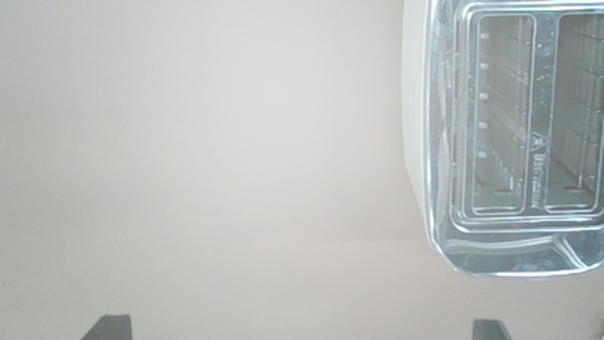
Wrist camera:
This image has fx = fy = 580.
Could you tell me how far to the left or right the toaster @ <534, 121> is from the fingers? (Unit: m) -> 0.142 to the right
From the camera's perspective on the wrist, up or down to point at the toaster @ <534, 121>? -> up
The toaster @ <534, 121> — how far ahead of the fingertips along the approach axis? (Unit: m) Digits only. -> 0.234
